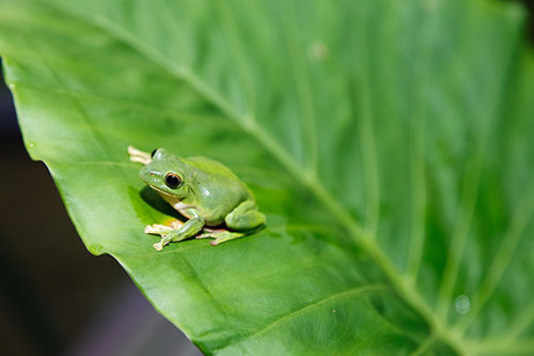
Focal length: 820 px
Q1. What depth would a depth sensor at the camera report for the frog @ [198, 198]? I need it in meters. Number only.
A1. 0.240

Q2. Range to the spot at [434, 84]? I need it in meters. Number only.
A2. 0.309

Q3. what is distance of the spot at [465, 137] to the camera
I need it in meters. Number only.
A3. 0.305

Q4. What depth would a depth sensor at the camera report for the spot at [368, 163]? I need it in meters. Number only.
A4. 0.295

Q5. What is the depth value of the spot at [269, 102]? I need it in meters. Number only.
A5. 0.292

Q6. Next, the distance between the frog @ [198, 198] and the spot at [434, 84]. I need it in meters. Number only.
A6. 0.116

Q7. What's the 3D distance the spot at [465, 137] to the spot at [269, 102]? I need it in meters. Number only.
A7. 0.075

